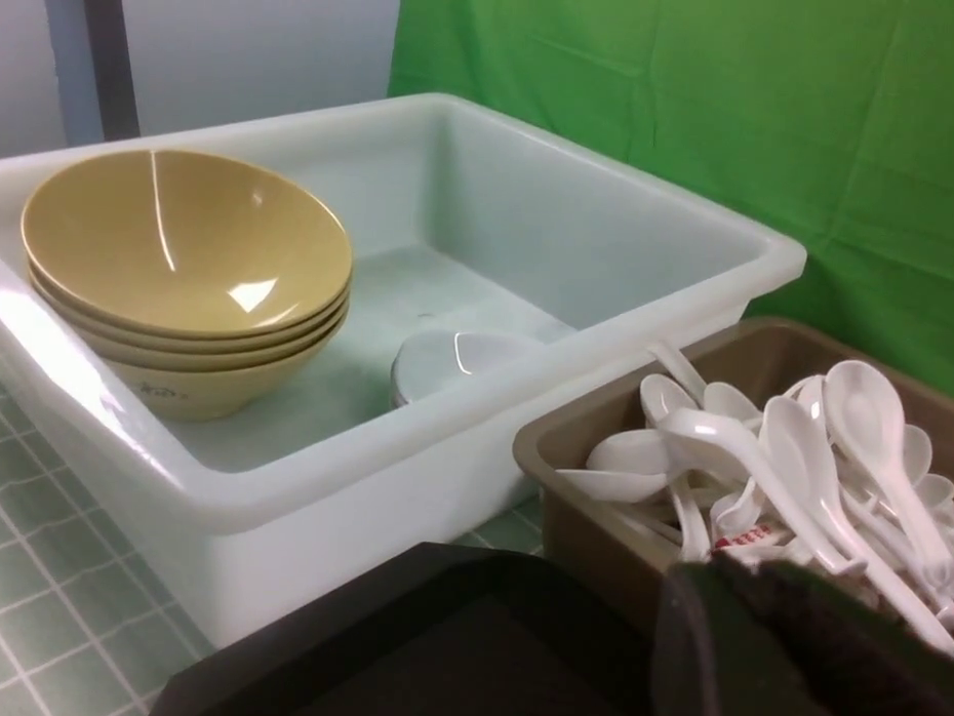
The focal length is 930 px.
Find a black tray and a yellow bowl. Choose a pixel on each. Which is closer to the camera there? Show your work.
Black tray: at (462, 644), depth ≈ 52.8 cm
Yellow bowl: at (188, 247), depth ≈ 71.3 cm
Comparison: 52.8 < 71.3
Closer: black tray
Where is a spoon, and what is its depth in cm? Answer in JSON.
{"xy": [863, 403], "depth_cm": 56.3}
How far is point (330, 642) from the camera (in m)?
0.49
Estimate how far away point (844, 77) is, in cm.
64.9
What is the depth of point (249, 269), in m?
0.71
